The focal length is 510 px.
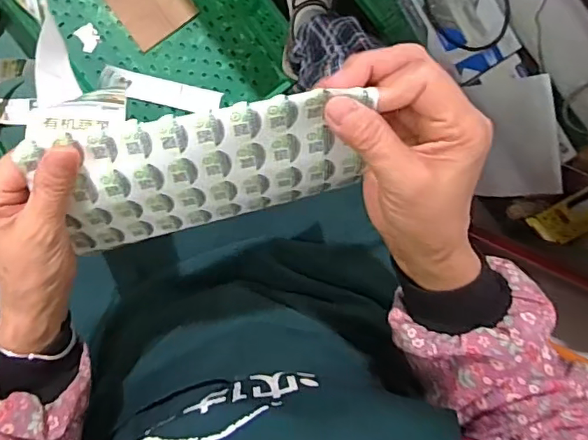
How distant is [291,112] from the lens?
0.895 ft

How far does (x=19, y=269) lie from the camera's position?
280 mm

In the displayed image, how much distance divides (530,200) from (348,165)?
32.49 inches

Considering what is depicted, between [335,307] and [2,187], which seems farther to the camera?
[335,307]

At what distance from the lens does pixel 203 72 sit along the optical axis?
3.656ft

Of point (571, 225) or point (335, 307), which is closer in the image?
point (335, 307)

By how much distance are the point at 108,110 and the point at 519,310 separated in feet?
0.95

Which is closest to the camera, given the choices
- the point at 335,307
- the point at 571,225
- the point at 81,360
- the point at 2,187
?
the point at 2,187

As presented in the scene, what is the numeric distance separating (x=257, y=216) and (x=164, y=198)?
28.7 cm

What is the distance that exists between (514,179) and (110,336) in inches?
29.87

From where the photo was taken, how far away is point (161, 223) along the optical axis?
0.33 meters

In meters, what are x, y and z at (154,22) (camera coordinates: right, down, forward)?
(-0.312, -0.439, 1.059)

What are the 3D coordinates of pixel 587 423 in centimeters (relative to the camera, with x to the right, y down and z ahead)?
(17.9, 12.5, 38.6)

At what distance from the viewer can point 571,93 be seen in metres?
1.01

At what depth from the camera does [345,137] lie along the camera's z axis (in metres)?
0.28

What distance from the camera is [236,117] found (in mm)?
267

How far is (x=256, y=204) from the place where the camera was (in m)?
0.34

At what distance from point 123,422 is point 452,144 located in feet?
1.13

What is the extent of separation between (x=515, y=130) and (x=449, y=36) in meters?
0.20

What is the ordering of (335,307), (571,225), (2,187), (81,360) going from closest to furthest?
(2,187)
(81,360)
(335,307)
(571,225)

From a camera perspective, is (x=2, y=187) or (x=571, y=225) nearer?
(x=2, y=187)

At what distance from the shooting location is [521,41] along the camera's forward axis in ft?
3.19

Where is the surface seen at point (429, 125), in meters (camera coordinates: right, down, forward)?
(0.067, -0.051, 0.280)
